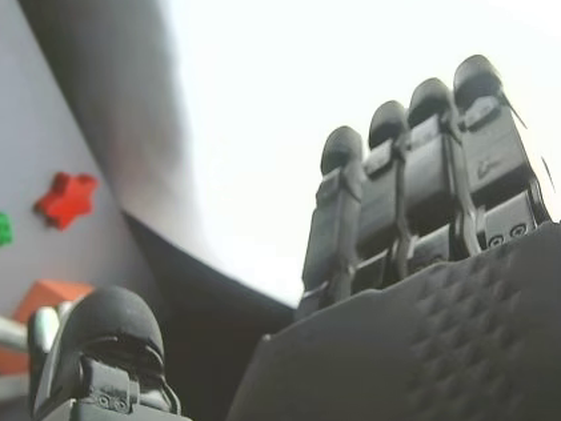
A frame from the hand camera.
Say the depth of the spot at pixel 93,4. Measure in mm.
About 487 mm.
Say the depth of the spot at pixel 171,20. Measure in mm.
About 443 mm.
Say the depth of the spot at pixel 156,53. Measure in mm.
About 490 mm.
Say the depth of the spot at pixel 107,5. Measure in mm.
About 477 mm.
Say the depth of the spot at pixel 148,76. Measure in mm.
About 524 mm.
